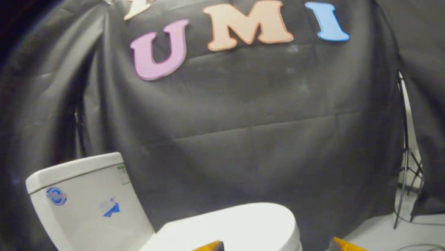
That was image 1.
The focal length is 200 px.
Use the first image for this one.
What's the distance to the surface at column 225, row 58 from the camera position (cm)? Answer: about 85.2cm
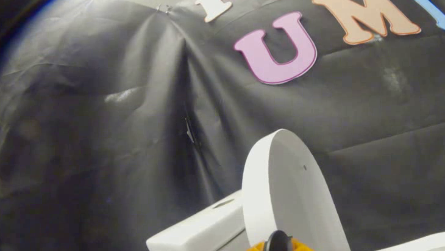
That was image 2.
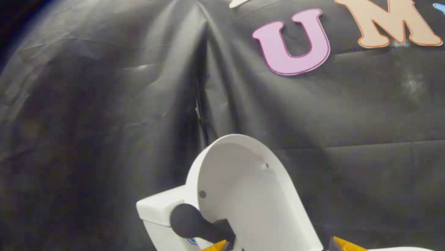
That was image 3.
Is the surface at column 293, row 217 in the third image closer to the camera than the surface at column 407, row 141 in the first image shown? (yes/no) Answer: yes
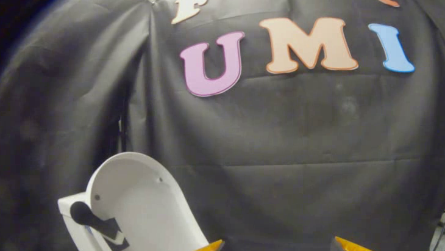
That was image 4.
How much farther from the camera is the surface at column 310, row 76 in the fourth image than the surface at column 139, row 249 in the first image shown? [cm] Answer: 31.6cm
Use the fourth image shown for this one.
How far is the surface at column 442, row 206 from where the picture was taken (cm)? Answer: about 40.1cm
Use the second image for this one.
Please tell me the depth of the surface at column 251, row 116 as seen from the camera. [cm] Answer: about 83.7cm
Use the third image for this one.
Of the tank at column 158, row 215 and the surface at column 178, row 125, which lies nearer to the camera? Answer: the tank at column 158, row 215
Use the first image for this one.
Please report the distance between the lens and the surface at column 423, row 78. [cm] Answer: about 57.1cm
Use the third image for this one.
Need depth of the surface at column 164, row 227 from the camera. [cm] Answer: about 26.1cm
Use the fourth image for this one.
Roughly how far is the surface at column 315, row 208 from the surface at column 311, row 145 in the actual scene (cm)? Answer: about 28.5cm
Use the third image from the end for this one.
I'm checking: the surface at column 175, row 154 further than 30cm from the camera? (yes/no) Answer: yes
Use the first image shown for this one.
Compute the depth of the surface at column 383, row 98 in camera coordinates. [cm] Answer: about 69.5cm
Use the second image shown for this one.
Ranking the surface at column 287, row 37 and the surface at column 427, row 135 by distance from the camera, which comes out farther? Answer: the surface at column 287, row 37
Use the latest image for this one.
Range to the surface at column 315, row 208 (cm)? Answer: about 63.5cm
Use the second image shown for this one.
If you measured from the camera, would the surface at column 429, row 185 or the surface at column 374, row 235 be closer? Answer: the surface at column 429, row 185
